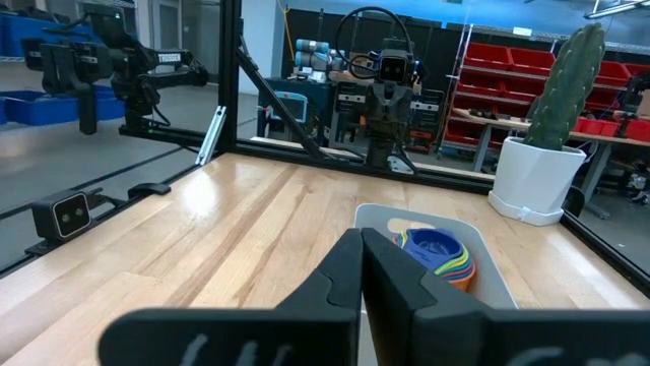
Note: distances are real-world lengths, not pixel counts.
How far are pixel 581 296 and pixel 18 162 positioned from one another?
3509 mm

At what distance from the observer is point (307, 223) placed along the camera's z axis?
496mm

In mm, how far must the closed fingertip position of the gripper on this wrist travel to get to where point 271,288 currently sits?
266

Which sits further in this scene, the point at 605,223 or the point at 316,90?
the point at 605,223

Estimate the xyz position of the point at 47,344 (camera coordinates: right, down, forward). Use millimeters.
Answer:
(-220, 124, 256)

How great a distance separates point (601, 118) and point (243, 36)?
3.899 meters

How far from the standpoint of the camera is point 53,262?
343mm

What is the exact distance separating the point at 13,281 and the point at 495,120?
336.7cm

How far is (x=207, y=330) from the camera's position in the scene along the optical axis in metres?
0.035

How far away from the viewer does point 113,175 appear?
8.206ft

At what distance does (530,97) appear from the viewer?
3.630 metres

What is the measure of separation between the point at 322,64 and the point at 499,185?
7.313 ft

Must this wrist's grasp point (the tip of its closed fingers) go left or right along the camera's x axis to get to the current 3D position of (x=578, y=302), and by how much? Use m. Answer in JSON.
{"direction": "right", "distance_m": 0.294}

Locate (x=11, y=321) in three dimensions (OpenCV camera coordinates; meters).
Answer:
(-0.261, 0.113, 0.270)

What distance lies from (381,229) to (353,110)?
0.925 ft

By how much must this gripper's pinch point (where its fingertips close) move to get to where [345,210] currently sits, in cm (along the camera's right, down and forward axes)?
(2.1, 2.5, 44.7)

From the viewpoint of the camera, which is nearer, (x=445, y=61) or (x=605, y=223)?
(x=605, y=223)

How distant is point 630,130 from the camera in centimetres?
275.1

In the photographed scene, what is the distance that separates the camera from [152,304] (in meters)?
0.307

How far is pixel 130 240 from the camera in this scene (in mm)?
397

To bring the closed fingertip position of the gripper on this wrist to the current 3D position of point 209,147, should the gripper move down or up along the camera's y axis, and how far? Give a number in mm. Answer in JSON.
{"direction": "up", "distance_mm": 98}

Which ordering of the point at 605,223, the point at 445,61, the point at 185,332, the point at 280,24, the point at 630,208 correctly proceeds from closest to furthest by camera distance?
the point at 185,332 < the point at 605,223 < the point at 630,208 < the point at 445,61 < the point at 280,24

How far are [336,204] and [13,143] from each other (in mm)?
3700

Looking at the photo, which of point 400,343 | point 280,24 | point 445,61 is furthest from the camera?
point 280,24

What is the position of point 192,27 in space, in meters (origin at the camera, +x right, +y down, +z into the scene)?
(-2.093, -2.441, 5.067)

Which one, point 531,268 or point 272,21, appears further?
point 272,21

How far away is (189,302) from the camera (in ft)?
1.035
